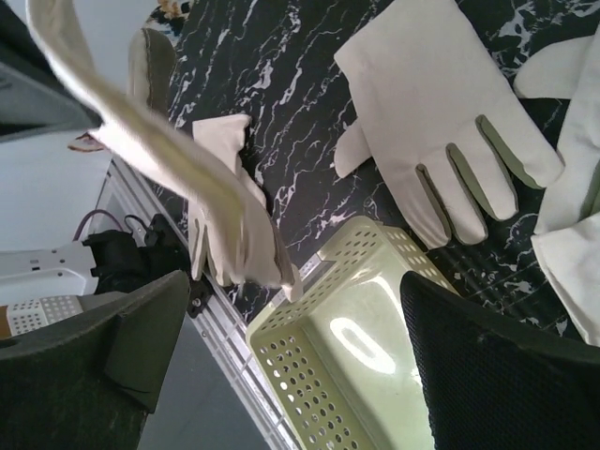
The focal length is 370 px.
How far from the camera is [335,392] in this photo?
16.79 inches

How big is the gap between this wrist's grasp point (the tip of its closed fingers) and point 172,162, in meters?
0.064

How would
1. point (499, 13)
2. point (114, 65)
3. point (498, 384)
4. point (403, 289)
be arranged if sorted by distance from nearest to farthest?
point (498, 384)
point (403, 289)
point (499, 13)
point (114, 65)

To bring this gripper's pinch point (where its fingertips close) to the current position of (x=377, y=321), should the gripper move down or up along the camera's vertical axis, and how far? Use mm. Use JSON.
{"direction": "down", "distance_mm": 82}

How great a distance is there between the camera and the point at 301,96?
18.61 inches

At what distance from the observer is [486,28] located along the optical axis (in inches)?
13.38

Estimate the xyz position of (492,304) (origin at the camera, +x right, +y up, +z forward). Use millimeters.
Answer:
(177, -69, 336)

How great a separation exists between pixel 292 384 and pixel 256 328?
0.075 m

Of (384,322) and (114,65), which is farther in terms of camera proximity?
(114,65)

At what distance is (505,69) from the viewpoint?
32.9cm

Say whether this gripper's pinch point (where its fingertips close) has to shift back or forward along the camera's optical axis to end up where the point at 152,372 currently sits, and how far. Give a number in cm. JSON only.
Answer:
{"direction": "back", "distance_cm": 3.7}

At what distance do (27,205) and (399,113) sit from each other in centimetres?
74.4

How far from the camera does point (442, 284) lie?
34.0cm

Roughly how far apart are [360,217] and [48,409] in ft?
0.928

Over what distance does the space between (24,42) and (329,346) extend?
1.296 ft

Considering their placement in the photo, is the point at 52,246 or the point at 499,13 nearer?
the point at 499,13

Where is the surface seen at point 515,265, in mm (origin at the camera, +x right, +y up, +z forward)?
(191, -33, 325)

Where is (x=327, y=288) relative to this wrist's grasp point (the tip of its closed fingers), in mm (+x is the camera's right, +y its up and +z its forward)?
(33, -48, 272)

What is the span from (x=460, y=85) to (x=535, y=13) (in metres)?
0.079

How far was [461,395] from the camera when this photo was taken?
0.094 meters

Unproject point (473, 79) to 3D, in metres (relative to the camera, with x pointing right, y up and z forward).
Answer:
(0.159, 0.138, 0.335)

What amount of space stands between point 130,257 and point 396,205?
38.0cm

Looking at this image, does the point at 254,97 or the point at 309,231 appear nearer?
the point at 309,231

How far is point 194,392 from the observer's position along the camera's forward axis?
1.989 feet

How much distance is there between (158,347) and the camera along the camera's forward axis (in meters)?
0.117

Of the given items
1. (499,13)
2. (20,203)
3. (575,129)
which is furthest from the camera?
(20,203)

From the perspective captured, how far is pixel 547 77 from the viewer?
30.3 centimetres
